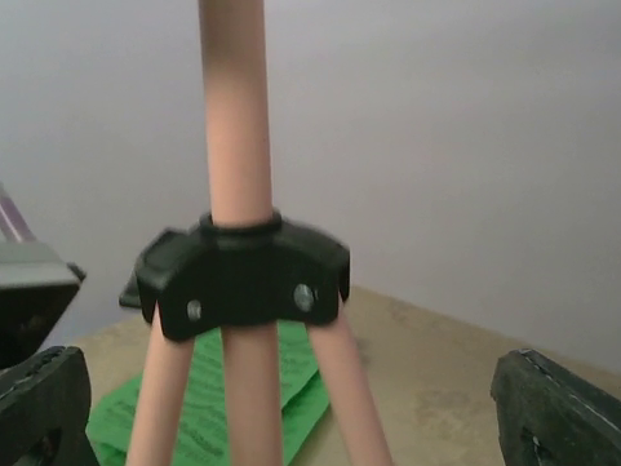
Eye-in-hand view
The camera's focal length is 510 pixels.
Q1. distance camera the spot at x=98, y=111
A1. About 74.8 centimetres.

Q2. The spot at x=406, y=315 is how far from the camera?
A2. Looks like 75.7 centimetres.

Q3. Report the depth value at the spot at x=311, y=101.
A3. The camera is 82.0 centimetres from the spot at x=311, y=101.

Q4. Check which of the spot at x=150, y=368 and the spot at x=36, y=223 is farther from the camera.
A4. I think the spot at x=36, y=223.

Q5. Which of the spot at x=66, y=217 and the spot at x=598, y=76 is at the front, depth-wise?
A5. I'd say the spot at x=598, y=76.

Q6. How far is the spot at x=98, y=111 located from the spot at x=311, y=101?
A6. ~33.5 centimetres

